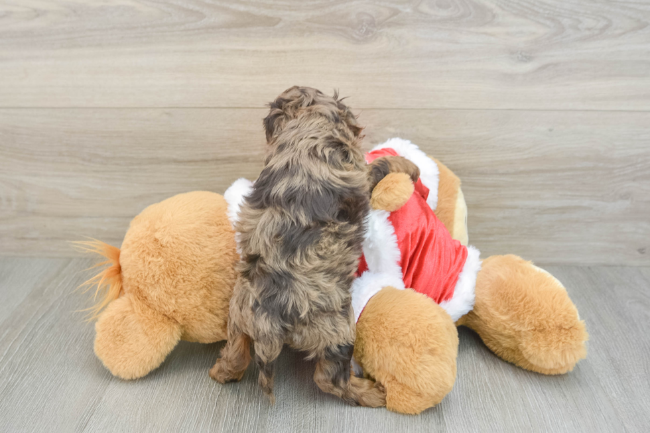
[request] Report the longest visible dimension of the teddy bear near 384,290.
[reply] Taking its longest dimension, the teddy bear near 384,290 measures about 522 mm.
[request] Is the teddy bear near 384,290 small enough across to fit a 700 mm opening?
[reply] Yep
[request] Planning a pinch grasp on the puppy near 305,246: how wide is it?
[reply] The estimated width of the puppy near 305,246 is 120 mm.
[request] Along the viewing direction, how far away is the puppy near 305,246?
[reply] The distance from the camera to the puppy near 305,246 is 578 mm.
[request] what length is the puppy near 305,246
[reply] Tip to tip, the puppy near 305,246 measures about 305 mm.
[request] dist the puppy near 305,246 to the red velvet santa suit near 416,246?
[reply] In the real scene, the puppy near 305,246 and the red velvet santa suit near 416,246 are separated by 147 mm, point to point.
